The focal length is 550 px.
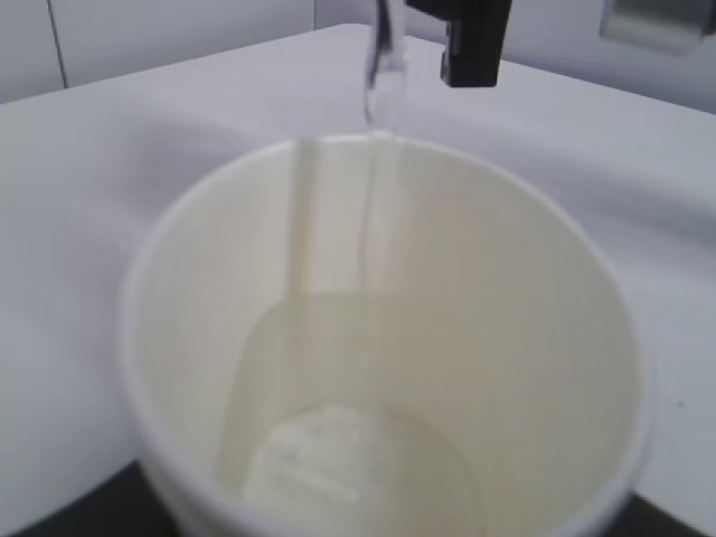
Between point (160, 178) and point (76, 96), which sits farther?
point (76, 96)

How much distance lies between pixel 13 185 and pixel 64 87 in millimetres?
162

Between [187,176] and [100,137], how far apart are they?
0.073 m

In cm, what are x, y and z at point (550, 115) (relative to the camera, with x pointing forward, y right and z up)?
(47.0, 16.4, 11.4)

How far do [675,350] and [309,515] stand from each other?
0.171m

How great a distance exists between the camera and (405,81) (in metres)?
0.509

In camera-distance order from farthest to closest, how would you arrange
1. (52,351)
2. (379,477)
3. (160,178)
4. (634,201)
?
(634,201), (160,178), (52,351), (379,477)

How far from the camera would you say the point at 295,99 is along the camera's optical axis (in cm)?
43.3

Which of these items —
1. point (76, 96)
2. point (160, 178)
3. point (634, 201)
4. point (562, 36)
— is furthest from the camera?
point (562, 36)

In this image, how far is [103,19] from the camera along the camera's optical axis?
419mm

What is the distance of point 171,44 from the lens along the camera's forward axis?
1.573 feet

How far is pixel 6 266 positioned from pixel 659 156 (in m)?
0.424

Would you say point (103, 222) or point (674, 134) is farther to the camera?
point (674, 134)

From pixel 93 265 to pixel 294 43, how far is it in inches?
15.59

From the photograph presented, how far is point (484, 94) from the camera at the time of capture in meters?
0.502

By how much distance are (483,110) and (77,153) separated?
1.021 feet

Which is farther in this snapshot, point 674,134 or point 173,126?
point 674,134

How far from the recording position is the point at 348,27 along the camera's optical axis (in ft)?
2.125

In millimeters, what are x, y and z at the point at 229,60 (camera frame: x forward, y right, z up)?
(489, -113, 167)

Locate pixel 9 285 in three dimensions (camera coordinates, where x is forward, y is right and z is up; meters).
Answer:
(0.221, -0.138, -0.014)

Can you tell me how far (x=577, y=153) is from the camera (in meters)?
0.404

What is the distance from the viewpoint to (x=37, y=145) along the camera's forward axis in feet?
1.053

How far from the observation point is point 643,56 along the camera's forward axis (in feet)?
1.804
